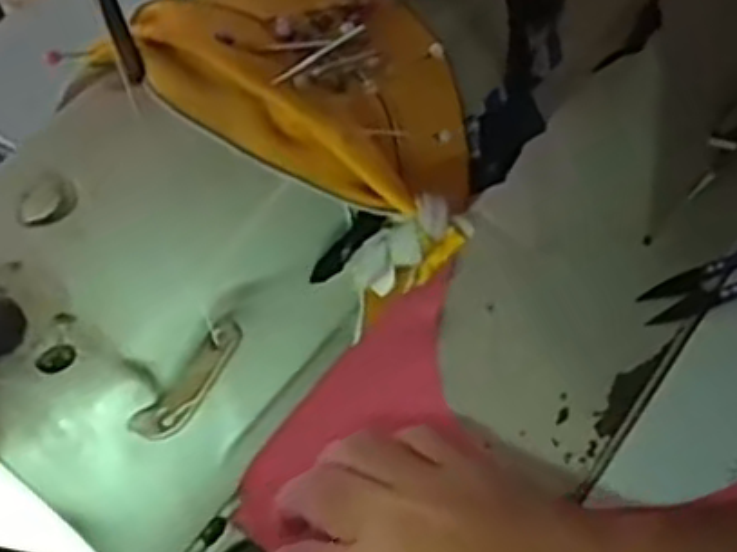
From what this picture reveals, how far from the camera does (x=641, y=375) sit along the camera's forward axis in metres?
0.45

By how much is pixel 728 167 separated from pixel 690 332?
0.10 meters

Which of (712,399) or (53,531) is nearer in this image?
(53,531)

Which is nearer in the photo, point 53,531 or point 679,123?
point 53,531

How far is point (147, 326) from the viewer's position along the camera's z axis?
0.24 m

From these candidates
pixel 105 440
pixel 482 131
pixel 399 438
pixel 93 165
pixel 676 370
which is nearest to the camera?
pixel 105 440

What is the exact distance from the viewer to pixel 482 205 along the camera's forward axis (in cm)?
51.6

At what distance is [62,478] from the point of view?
0.765 feet

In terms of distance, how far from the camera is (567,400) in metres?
0.45

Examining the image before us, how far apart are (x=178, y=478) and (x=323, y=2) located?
12.8cm

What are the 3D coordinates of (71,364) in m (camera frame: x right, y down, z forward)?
(-0.062, 0.020, 0.236)

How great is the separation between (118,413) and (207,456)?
35 millimetres

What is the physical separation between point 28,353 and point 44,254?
0.03 metres

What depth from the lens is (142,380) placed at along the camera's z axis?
23.8 centimetres

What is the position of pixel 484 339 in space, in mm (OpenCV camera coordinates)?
(54, 29, 482)

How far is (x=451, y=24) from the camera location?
11.50 inches

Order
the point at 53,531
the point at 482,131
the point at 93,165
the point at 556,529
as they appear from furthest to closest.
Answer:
the point at 556,529 → the point at 482,131 → the point at 93,165 → the point at 53,531

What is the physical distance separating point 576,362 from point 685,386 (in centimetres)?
5.1

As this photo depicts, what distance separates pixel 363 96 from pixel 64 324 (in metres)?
0.09

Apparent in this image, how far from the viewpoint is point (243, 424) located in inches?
10.56

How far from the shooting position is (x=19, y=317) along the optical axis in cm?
24.3

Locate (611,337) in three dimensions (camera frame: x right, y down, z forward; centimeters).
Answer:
(11.1, 2.8, 46.9)

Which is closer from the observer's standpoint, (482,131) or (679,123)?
(482,131)
